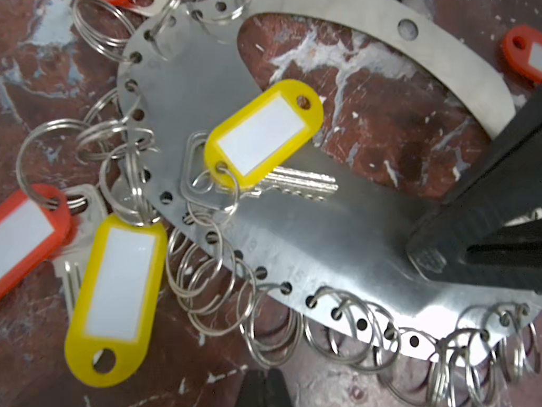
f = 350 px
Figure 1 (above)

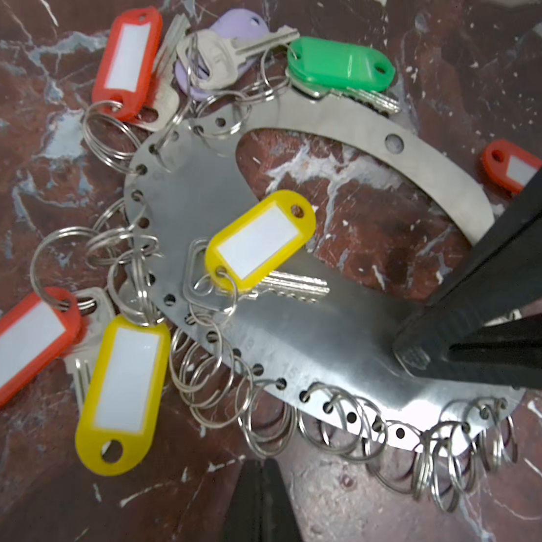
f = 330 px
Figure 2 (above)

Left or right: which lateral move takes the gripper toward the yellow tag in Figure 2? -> left
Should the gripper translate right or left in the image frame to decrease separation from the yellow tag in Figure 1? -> left
